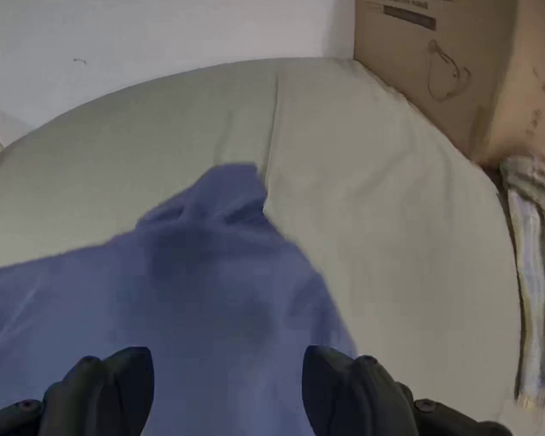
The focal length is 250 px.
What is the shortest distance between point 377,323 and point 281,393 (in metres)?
0.10

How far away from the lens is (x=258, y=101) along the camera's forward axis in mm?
464

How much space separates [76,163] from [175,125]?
0.713 ft

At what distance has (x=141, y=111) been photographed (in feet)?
1.61

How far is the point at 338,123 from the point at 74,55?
85.2cm

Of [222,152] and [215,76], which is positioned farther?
[215,76]

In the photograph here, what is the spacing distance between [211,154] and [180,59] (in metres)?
0.57

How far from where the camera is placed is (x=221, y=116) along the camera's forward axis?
425 millimetres

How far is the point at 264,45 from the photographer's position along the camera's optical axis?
0.69 m

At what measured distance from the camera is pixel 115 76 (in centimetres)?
63.6

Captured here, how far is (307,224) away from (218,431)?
0.21 metres

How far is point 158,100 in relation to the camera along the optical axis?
52.2cm

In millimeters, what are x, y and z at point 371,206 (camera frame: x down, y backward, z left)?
(-15, -276, -116)

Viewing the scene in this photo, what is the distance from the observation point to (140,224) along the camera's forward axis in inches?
9.87

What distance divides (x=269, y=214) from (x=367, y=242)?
4.28 inches

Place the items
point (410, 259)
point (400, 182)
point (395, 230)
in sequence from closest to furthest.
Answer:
point (410, 259), point (395, 230), point (400, 182)

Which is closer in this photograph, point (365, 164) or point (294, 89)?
point (365, 164)

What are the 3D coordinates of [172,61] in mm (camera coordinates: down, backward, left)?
(-527, -658, 295)

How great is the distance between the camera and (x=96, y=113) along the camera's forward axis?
1.794 ft

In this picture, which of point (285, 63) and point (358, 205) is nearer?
point (358, 205)

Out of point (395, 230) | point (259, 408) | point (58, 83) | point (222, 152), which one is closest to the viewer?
point (259, 408)

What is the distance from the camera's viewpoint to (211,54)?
0.68 metres

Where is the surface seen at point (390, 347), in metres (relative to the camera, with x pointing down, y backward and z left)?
(0.105, -0.176, -0.105)
